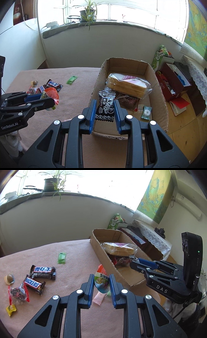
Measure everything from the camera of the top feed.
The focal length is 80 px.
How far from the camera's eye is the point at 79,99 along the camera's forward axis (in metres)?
0.234

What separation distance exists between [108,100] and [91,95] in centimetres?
13.4

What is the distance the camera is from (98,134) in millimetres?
110

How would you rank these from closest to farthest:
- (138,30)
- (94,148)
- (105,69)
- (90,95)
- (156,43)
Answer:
(94,148) → (90,95) → (105,69) → (138,30) → (156,43)

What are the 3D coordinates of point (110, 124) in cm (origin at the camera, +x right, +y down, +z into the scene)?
(1.6, 10.4, 17.6)

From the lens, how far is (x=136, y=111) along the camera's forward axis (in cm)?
17.8

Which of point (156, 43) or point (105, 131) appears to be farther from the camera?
point (156, 43)

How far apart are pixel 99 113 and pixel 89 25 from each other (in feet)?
2.102

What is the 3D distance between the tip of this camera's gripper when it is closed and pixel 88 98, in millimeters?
117

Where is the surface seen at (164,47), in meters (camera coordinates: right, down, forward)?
(0.558, -0.314, 0.535)

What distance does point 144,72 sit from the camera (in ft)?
0.967

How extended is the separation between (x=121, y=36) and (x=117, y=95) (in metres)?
0.554

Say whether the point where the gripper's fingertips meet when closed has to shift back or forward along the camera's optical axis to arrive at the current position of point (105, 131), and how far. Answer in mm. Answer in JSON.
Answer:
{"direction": "forward", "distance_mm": 34}

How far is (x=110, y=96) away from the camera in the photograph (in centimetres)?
12.6

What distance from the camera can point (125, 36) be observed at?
572mm

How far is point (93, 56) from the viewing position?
0.711m

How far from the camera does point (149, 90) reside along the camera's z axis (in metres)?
0.170

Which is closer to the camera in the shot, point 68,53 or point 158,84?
point 158,84

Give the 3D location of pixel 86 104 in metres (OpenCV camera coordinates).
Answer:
(-0.052, 0.066, 0.222)

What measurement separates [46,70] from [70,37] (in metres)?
0.404

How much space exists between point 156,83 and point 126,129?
199mm

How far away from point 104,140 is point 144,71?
0.919 ft

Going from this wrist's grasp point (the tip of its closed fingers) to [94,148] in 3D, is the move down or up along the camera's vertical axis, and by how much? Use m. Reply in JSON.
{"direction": "down", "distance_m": 0.117}

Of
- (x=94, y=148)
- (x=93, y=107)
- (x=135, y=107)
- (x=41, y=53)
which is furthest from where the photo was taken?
(x=41, y=53)

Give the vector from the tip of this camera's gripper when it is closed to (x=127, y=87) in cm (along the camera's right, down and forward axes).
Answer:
(5.6, -2.3, 5.7)

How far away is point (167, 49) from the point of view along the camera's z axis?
582 mm

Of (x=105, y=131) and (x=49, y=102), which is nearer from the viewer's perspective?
(x=49, y=102)
